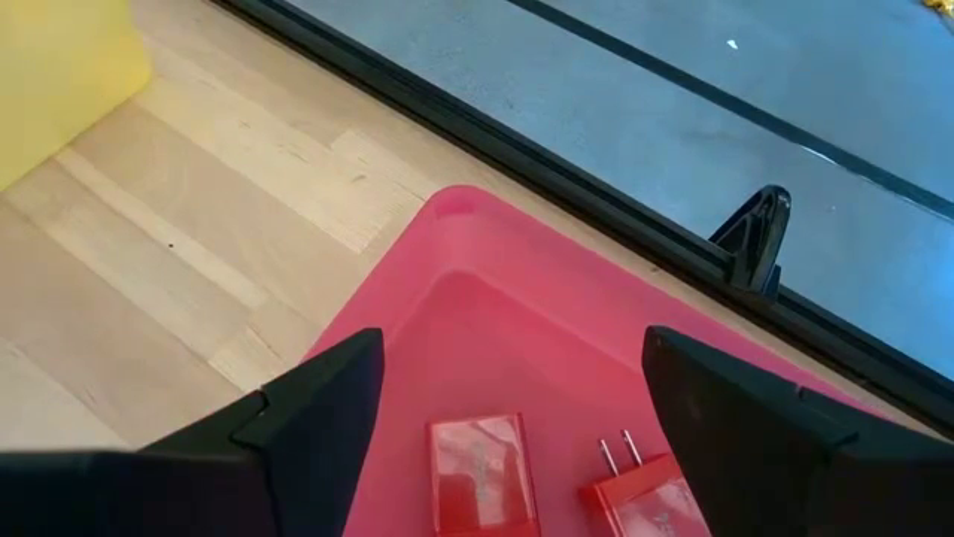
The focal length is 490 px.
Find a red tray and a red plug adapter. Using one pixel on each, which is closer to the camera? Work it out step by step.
Red tray: at (515, 318), depth ≈ 27.1 cm
Red plug adapter: at (482, 485), depth ≈ 20.6 cm
Compare the depths: 20.6 < 27.1
Closer: red plug adapter
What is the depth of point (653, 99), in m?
1.34
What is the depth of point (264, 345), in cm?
25.5
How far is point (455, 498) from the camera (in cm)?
20.4
